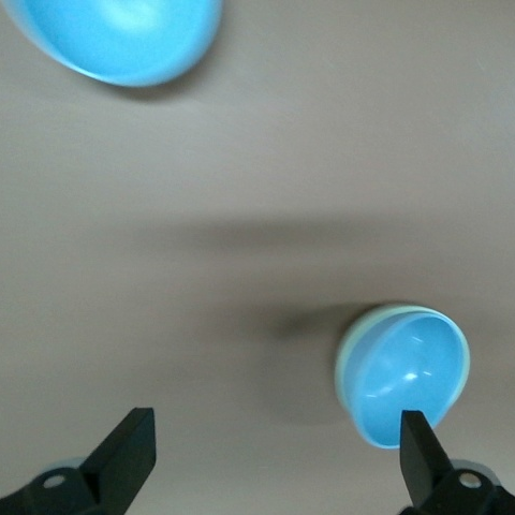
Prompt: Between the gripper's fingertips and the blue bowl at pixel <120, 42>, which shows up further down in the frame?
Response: the gripper's fingertips

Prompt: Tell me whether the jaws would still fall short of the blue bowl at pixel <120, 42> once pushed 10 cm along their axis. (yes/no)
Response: yes

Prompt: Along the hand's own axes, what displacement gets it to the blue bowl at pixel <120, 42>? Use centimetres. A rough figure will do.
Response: left 14, then up 22, then forward 19

